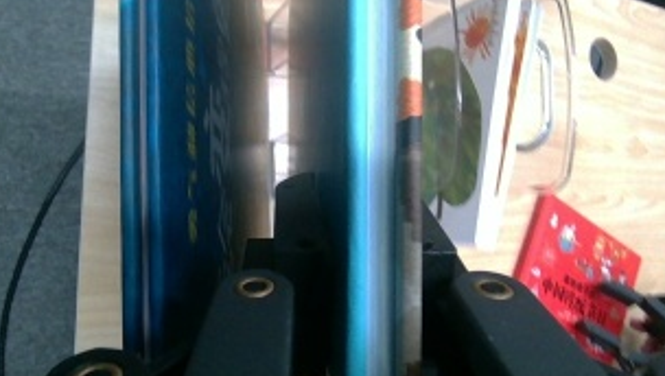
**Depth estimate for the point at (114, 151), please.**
32.7 cm.

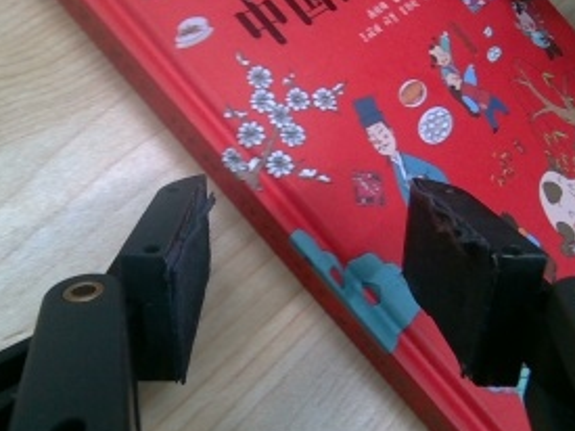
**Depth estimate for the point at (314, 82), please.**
12.9 cm.

